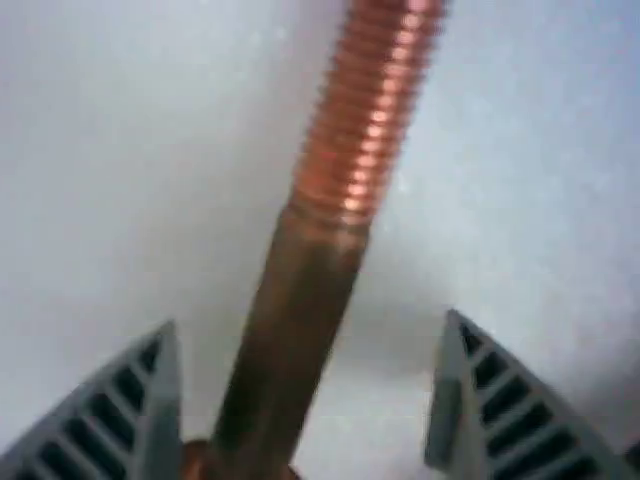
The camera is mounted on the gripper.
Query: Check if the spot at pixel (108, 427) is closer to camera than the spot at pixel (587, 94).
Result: yes
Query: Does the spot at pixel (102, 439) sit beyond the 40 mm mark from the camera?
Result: yes
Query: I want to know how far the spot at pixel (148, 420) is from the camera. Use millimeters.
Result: 84 mm
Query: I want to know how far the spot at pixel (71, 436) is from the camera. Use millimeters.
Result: 76 mm
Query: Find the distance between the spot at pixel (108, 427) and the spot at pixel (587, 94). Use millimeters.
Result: 171 mm
